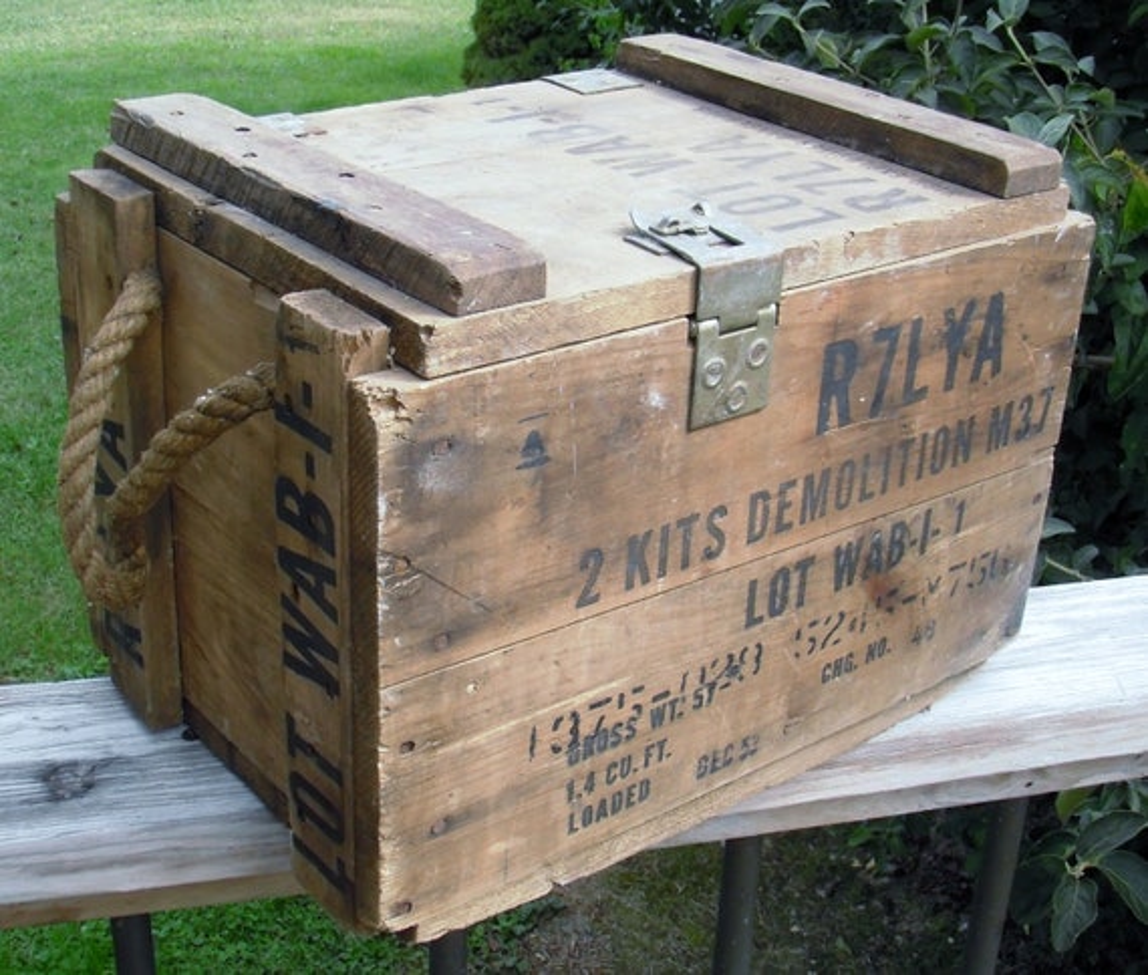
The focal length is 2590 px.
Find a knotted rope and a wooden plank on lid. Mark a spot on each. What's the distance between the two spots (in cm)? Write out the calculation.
Knotted rope: pixel (152, 466), depth ~ 134.2 cm
Wooden plank on lid: pixel (848, 115), depth ~ 156.8 cm
Difference across the image ~ 44.0 cm
Depth difference = 156.8 - 134.2 = 22.6 cm
Straight-line distance = sqrt(difference across the image**2 + depth difference**2) = sqrt(44.0**2 + 22.6**2) = 49.5 cm
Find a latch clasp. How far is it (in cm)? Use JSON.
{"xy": [722, 307], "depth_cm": 133.8}
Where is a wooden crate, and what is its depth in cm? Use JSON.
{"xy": [575, 448], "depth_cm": 130.9}
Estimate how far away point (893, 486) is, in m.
1.493
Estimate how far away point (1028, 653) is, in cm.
163.5
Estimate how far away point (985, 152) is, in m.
1.489
